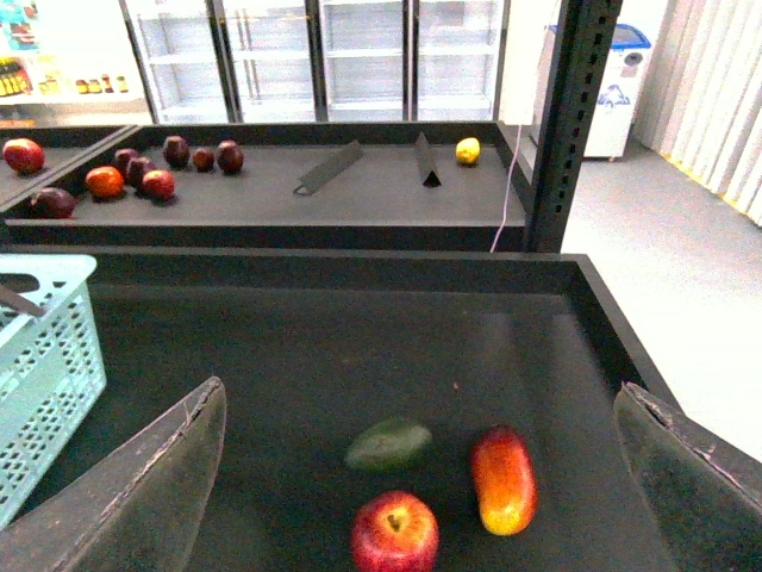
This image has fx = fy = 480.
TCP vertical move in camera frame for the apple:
down
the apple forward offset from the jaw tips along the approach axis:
6.9 inches
